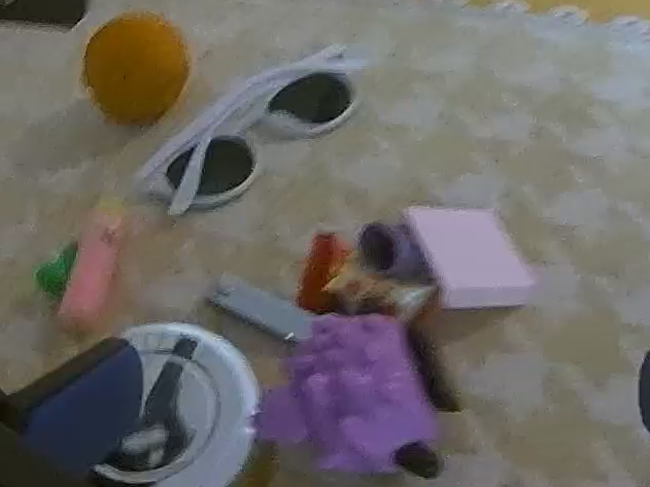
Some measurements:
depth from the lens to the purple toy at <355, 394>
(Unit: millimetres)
Somewhere near 216 mm.

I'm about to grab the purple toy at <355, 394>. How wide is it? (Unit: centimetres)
5.0 cm or so.

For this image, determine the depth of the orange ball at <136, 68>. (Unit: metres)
Looks like 0.351 m.

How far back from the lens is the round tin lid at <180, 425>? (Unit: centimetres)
23.0 cm.

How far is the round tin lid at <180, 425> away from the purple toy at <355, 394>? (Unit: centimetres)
It comes to 6.1 cm.

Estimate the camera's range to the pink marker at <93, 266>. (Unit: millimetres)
294 mm or so.

